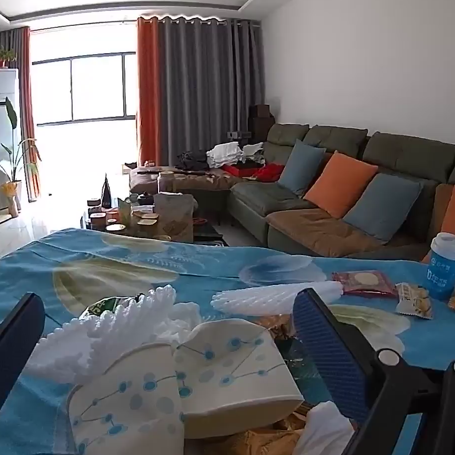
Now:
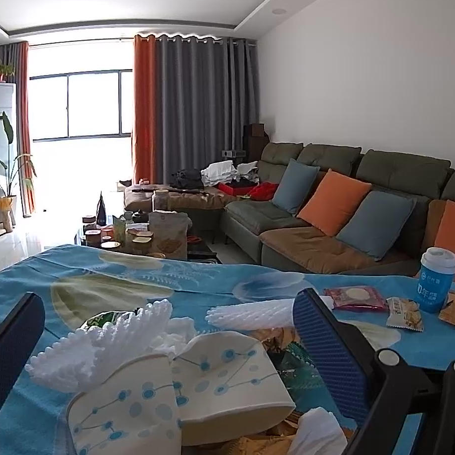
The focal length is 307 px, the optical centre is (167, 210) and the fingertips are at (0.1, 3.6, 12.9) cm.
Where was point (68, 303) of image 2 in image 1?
[70, 288]
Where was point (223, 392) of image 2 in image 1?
[228, 383]
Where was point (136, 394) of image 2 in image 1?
[137, 385]
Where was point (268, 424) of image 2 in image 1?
[275, 417]
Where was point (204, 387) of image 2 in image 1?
[209, 377]
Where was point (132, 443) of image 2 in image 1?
[131, 439]
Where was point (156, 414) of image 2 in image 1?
[157, 408]
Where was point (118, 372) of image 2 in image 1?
[119, 362]
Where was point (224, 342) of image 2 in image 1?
[229, 330]
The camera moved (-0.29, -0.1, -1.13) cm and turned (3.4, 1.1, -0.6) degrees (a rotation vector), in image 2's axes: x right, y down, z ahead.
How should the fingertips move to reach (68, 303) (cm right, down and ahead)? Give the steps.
In image 1: (70, 288)
Lens distortion: too large to triangulate
Estimated depth ≈ 35.3 cm
Right of the camera ≈ -12.3 cm
Down from the camera ≈ 11.5 cm
From the fingertips = (right, down, depth) − fingertips = (-12.3, 11.5, 35.3) − (0.1, 3.6, 12.9) = (-12.4, 7.9, 22.4) cm
Between the fingers? no
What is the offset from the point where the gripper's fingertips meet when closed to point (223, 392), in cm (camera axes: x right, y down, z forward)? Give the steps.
In image 1: (228, 383)
Lens distortion: too large to triangulate
Estimated depth ≈ 15.8 cm
Right of the camera ≈ 3.4 cm
Down from the camera ≈ 10.9 cm
From the fingertips = (right, down, depth) − fingertips = (3.4, 10.9, 15.8) − (0.1, 3.6, 12.9) = (3.3, 7.3, 2.9) cm
Between the fingers? no
